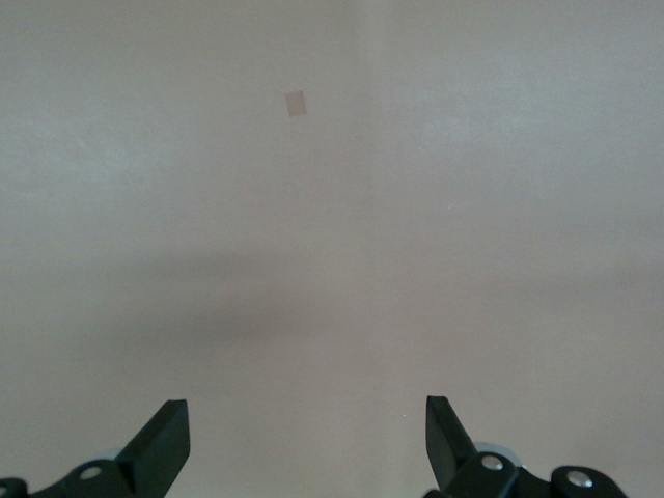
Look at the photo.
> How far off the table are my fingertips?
39.8 cm
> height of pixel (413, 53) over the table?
0.0 cm
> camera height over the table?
54.6 cm
